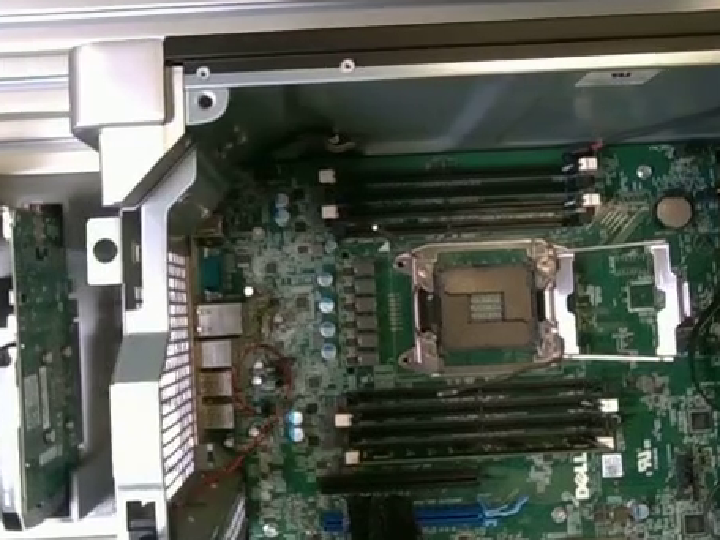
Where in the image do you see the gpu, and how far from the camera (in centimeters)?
[41, 368], 30.6 centimeters

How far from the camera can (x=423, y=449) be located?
353mm

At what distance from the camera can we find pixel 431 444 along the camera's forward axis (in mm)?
354

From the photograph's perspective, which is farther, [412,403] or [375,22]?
[375,22]

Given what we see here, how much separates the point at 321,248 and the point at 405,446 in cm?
12.2

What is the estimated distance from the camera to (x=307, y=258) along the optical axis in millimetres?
360

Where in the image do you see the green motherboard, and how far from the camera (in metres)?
(501,417), 0.356 metres

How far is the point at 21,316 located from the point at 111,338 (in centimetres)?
8.3

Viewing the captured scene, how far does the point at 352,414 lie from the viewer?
1.123 feet

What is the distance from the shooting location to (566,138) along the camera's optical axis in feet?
1.149

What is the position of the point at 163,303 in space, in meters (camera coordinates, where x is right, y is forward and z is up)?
(-0.071, 0.221, -0.012)

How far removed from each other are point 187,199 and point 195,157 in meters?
0.032

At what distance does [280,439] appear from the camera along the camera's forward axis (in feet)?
1.159

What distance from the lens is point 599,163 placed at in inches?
14.62

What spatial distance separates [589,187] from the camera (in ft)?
1.174

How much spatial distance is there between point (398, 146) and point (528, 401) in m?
0.163

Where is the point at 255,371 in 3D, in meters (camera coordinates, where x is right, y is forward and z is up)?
(-0.060, 0.347, -0.058)

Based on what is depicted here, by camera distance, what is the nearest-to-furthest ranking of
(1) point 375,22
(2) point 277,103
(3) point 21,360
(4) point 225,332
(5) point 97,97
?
(5) point 97,97, (2) point 277,103, (3) point 21,360, (4) point 225,332, (1) point 375,22

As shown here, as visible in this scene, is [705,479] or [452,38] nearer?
[452,38]
